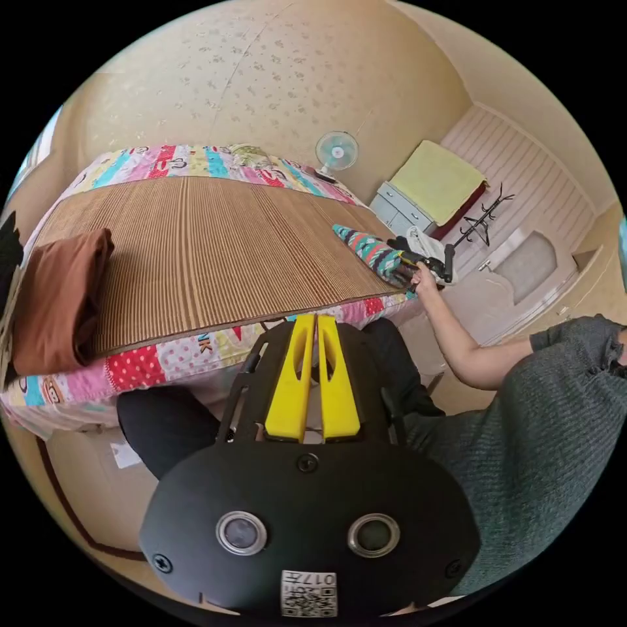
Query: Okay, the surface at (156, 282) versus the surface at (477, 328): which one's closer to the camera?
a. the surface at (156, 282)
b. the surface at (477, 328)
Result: a
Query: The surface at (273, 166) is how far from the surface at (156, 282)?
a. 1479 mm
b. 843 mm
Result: a
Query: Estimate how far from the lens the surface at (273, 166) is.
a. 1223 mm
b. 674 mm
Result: a
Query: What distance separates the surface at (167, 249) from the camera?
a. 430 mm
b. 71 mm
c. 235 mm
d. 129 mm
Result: a
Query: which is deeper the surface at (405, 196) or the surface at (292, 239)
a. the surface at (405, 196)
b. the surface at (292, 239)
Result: a
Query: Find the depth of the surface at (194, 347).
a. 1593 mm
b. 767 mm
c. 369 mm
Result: c
